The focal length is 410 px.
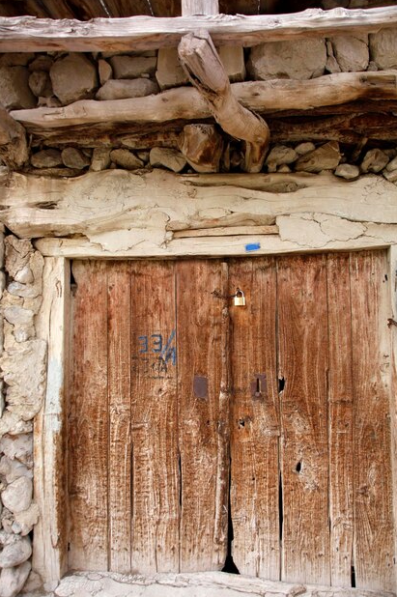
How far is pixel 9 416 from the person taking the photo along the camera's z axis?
6.41 ft

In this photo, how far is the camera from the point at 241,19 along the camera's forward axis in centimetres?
138

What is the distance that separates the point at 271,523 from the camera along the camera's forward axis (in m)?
2.02

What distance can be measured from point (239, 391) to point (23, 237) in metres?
1.31

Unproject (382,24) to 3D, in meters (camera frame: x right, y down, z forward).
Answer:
(0.63, -0.94, 1.40)

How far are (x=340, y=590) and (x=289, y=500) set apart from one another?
0.45m

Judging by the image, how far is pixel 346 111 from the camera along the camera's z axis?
1724mm

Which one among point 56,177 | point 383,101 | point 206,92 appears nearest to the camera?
point 206,92

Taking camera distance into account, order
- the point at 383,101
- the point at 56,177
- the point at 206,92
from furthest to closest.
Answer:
the point at 56,177 → the point at 383,101 → the point at 206,92

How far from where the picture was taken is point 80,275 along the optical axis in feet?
6.96

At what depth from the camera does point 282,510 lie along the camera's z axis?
2.02 metres

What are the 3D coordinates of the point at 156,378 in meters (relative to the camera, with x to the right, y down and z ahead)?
(-0.21, 0.41, 2.08)

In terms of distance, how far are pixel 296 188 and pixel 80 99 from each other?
1.06m

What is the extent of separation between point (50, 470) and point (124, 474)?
1.16ft

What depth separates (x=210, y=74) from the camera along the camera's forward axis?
51.9 inches

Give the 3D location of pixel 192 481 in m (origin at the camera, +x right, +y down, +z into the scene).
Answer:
(-0.03, 0.92, 2.06)

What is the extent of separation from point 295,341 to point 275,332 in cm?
10

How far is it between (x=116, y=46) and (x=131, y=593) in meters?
2.34

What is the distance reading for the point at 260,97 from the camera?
164cm

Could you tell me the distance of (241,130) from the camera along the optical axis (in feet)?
5.26

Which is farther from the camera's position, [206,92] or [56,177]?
[56,177]

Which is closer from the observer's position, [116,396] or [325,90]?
[325,90]

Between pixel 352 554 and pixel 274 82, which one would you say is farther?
pixel 352 554
